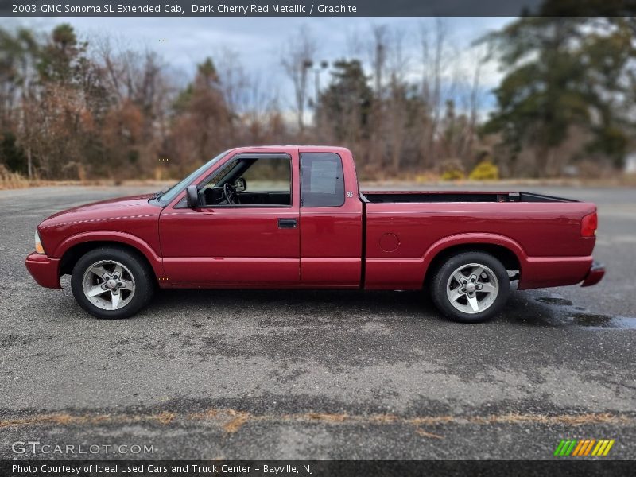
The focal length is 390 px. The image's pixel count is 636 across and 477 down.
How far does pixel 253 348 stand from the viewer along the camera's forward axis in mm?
3541

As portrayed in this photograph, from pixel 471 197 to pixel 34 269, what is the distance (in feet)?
17.1

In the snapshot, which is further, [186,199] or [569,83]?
[569,83]

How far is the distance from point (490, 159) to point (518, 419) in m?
17.9

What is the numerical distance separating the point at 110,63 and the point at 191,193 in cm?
329

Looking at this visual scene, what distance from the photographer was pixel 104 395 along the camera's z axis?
284cm

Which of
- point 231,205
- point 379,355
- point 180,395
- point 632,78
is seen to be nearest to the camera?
point 180,395

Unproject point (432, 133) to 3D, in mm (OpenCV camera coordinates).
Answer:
(5725, -5249, 19422)

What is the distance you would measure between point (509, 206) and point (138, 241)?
384 centimetres

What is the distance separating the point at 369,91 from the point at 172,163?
1083 cm

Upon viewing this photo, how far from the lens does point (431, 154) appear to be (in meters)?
18.8

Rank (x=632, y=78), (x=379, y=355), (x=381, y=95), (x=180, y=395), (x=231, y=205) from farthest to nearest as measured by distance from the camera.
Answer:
(x=381, y=95)
(x=632, y=78)
(x=231, y=205)
(x=379, y=355)
(x=180, y=395)

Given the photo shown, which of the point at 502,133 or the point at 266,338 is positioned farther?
the point at 502,133

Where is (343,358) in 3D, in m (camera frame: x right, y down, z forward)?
(0.22, 1.04, 3.38)

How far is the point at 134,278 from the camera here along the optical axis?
4012 millimetres

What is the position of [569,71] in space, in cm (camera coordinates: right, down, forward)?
(760, -506, 1177)

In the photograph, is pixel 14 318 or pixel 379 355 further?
pixel 14 318

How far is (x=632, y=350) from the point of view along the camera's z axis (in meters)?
3.67

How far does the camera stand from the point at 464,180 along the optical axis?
17.3 m

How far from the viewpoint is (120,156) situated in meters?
6.52

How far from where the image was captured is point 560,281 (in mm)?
4145

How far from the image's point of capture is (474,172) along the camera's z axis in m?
17.8

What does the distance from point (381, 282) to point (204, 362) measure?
1934mm
